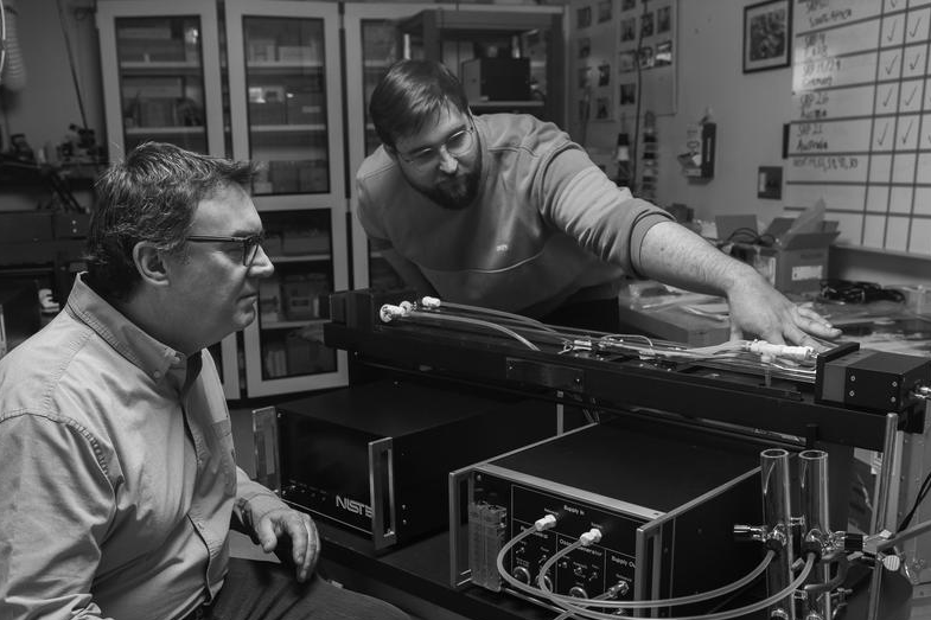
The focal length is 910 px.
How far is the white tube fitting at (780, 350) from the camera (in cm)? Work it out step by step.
Opposite edges: (745, 347), (815, 355)
True span ≈ 8.7 cm
Span in the image = √((815 - 745)² + (355 - 347)²) = 70 px
Distance = focal length × true span / span in the image = 910 × 8.7 / 70 = 113.1 cm
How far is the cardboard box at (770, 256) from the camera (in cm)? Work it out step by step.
Opposite edges: (716, 225), (838, 235)
True span ≈ 36.2 cm
Span in the image = √((838 - 716)² + (235 - 225)²) = 122 px
Distance = focal length × true span / span in the image = 910 × 36.2 / 122 = 270.0 cm
